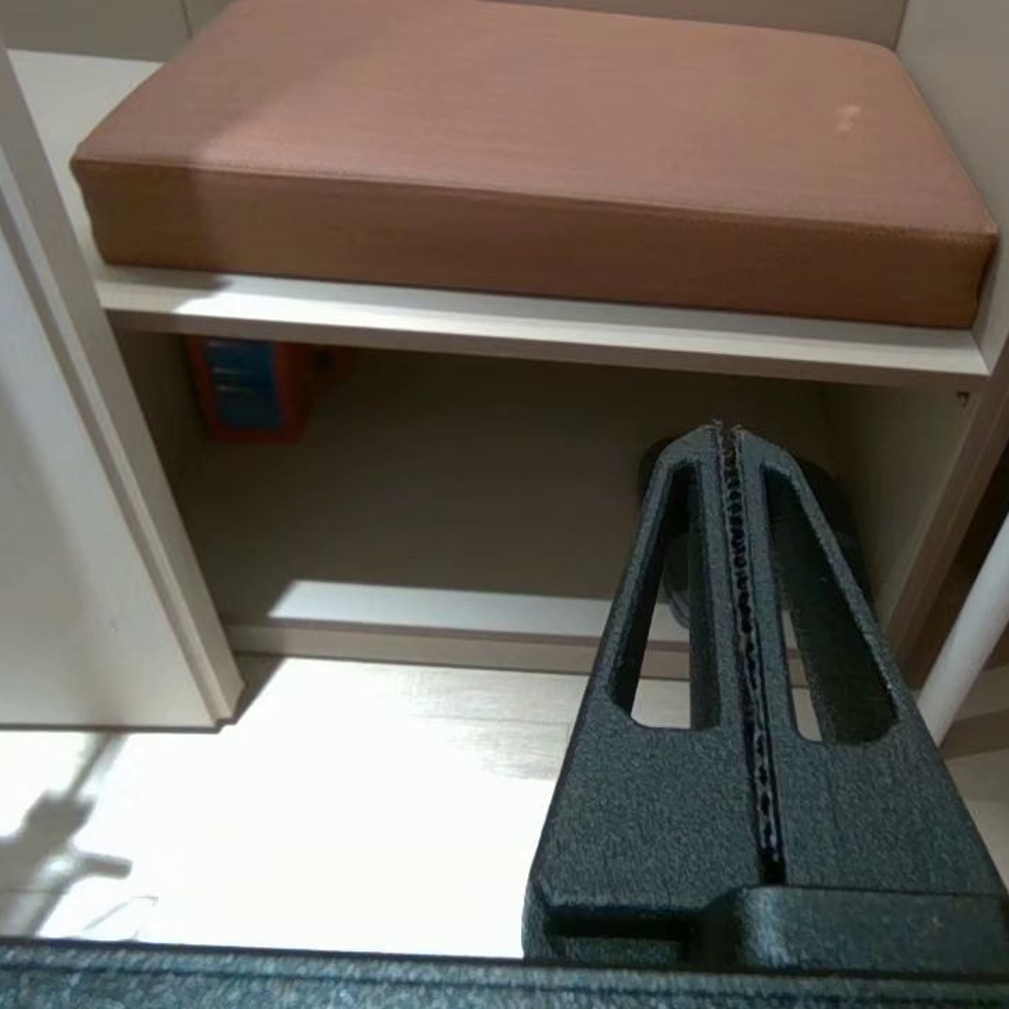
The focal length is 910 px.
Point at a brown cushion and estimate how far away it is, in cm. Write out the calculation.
Location: (534, 156)
Edges: (106, 118), (972, 185)
Size in pixels = sqrt((972 - 106)**2 + (185 - 118)**2) = 869 px
Actual size ~ 65.8 cm
Distance from the camera = focal length * actual size / size in pixels = 910 * 65.8 / 869 = 68.9 cm
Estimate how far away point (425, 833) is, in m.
0.831
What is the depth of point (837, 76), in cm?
85.3
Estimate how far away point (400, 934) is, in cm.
76.5
